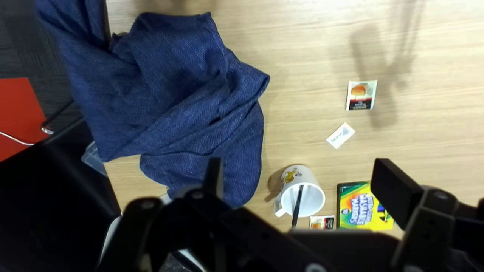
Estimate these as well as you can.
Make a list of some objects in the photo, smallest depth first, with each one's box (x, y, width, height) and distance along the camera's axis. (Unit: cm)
- dark blue cloth: [36, 0, 233, 207]; 49.5 cm
- white mug: [274, 165, 51, 52]; 61.9 cm
- small white paper packet: [326, 122, 29, 27]; 61.9 cm
- clear plastic container: [81, 142, 26, 35]; 92.0 cm
- red board: [0, 78, 47, 83]; 148.4 cm

